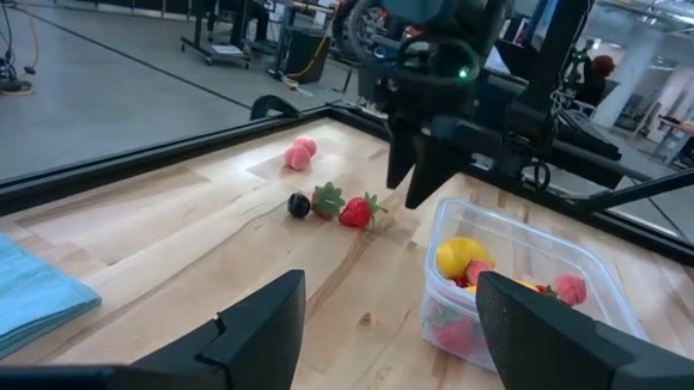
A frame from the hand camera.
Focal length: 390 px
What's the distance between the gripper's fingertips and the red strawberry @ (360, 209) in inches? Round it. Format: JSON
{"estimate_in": 13}
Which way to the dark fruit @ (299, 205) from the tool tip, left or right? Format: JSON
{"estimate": "left"}
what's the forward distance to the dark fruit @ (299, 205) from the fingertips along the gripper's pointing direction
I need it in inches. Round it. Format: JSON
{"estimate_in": 12}
